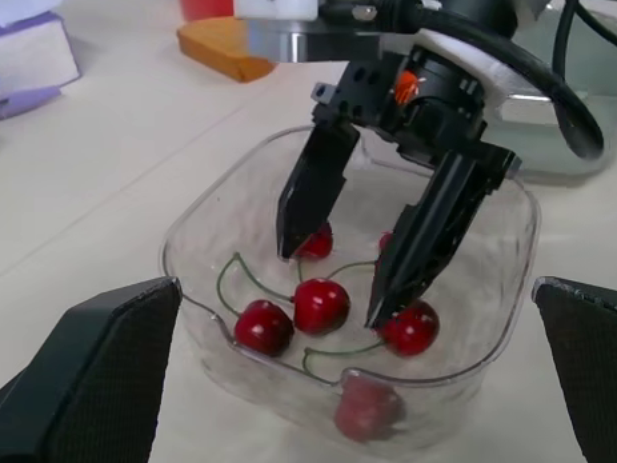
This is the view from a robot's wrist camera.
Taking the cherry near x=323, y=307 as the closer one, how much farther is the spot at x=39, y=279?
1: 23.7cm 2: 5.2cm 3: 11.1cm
2
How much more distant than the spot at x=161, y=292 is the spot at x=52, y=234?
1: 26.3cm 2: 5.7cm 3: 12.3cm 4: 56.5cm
1
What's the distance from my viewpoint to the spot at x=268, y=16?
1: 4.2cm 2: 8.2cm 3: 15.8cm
3
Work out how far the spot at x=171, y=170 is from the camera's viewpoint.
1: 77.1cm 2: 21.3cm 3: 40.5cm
3
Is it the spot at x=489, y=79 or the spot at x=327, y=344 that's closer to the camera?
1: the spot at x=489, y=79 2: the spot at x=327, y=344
1
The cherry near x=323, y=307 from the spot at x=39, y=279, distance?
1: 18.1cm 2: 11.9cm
1
